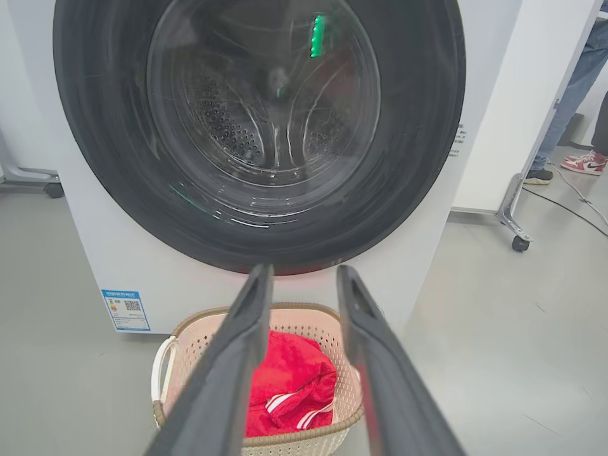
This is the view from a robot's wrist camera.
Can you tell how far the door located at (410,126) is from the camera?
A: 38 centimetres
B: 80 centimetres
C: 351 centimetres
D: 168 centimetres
A
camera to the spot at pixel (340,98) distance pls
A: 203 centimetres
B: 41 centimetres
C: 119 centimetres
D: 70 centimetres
B
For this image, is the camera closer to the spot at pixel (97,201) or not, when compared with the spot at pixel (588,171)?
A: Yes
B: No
A
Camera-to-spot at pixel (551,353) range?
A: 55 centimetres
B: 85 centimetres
A
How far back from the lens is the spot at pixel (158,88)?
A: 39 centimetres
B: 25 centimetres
A
